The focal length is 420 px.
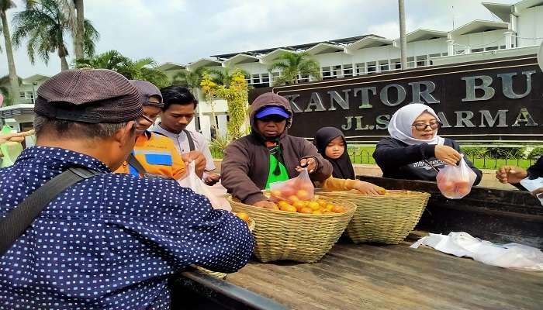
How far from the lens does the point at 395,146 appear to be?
315 centimetres

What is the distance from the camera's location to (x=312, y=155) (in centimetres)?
272

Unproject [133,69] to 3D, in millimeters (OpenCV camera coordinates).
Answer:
(-6505, -4027, 19844)

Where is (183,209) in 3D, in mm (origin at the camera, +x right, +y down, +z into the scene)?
(-230, 143, 1103)

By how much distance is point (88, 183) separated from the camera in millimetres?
1030

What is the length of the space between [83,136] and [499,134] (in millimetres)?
8183

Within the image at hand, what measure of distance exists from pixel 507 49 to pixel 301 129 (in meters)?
7.48

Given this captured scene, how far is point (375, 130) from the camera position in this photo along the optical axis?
30.3ft

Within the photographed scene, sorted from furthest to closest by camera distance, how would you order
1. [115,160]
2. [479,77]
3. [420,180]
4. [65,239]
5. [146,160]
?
[479,77] > [420,180] > [146,160] > [115,160] > [65,239]

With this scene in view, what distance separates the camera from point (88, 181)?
1.03m

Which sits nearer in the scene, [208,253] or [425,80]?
[208,253]

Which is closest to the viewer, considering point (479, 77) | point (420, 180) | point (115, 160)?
point (115, 160)

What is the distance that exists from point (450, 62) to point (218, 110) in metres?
19.8

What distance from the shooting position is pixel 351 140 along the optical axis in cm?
963

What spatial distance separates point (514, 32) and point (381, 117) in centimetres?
1617

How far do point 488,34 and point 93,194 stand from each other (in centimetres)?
2603

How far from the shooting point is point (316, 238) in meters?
2.18

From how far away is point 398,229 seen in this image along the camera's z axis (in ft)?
8.38

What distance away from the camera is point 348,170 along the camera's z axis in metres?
3.50

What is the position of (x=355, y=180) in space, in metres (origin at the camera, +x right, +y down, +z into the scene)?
(0.57, 0.18, 2.87)

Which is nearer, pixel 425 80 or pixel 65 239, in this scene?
pixel 65 239

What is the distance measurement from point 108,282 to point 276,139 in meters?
1.83

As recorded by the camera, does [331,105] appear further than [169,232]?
Yes
